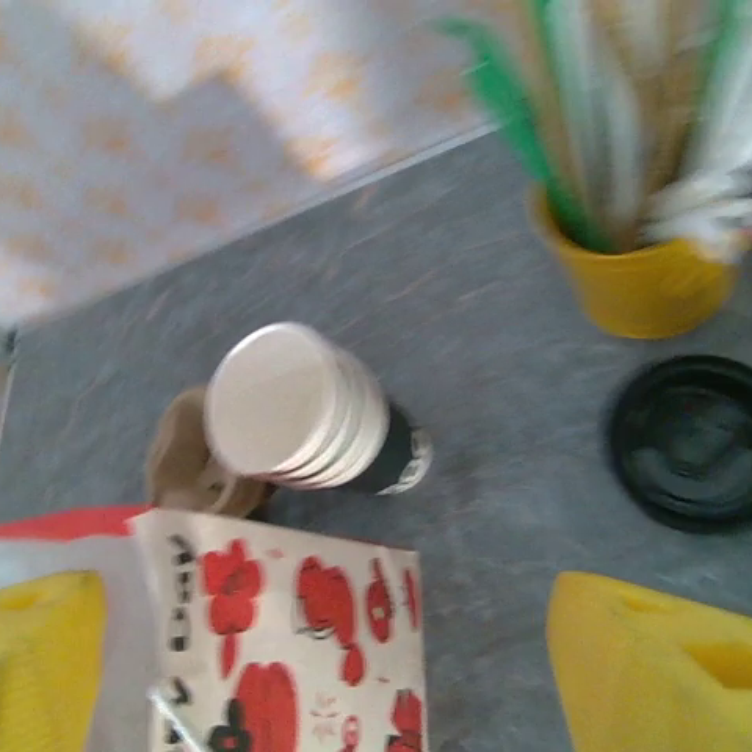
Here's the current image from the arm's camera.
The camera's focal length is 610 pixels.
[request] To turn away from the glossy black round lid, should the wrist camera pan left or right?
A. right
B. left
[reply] B
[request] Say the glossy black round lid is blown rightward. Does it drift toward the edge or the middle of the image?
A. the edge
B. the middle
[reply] A
